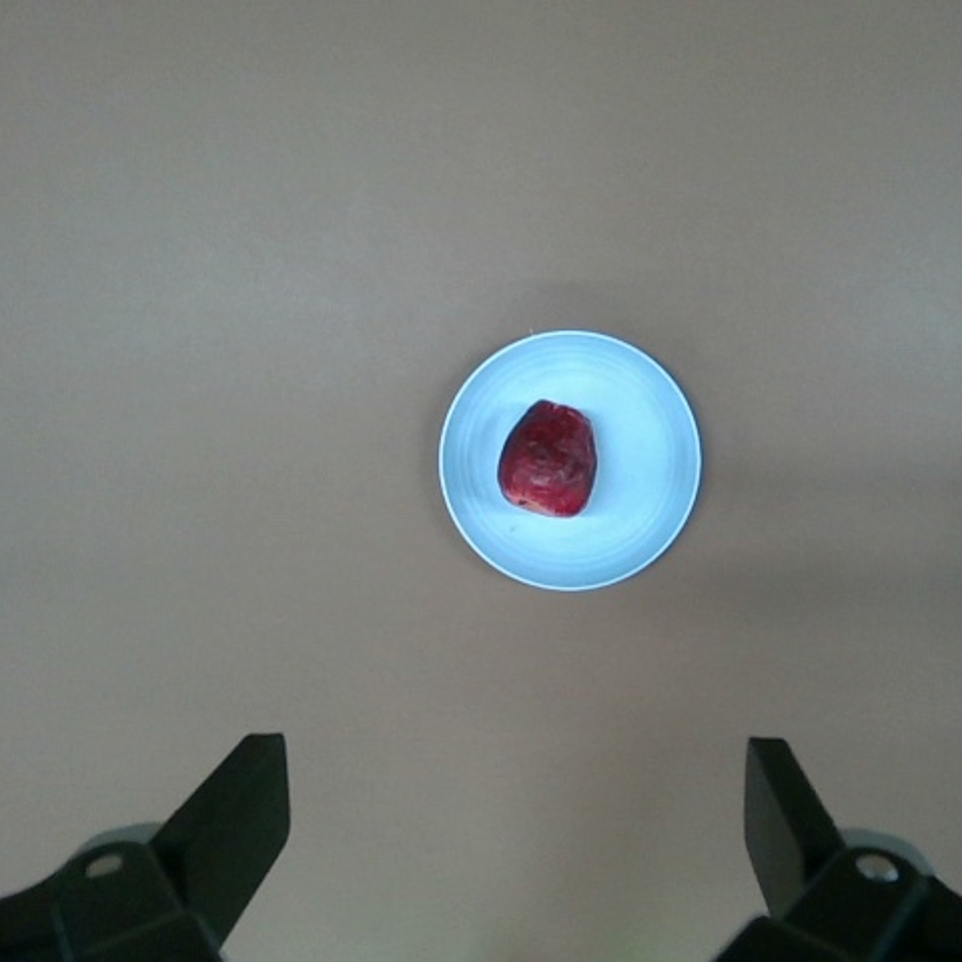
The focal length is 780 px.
end effector approach distance the apple @ (550, 457)	36.5cm
